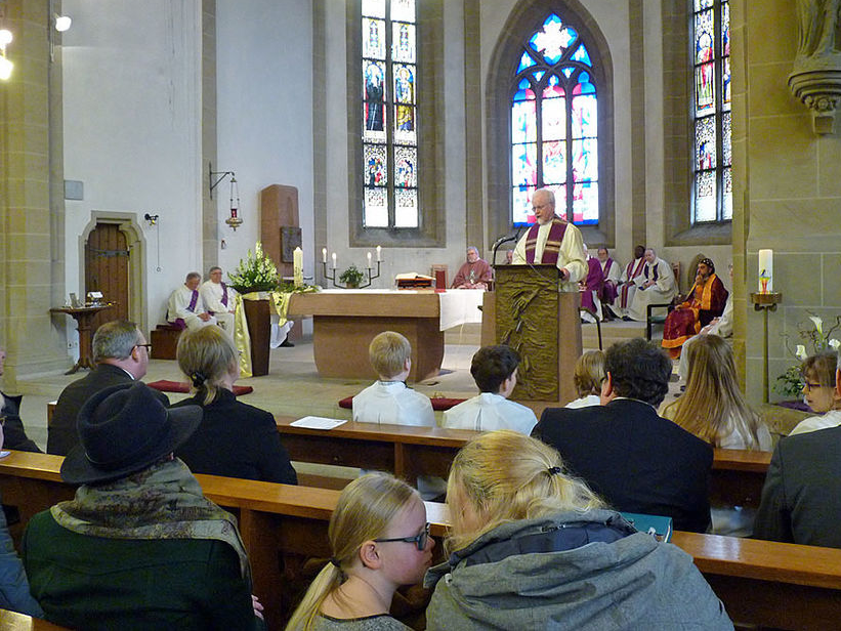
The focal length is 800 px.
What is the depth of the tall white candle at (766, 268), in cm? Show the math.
Endpoints: (765, 249), (765, 294)
Real size ≈ 31.8 cm
Size in the image = 294 − 249 = 45 px
Depth = focal length × real size / size in the image = 800 × 31.8 / 45 = 565.3 cm
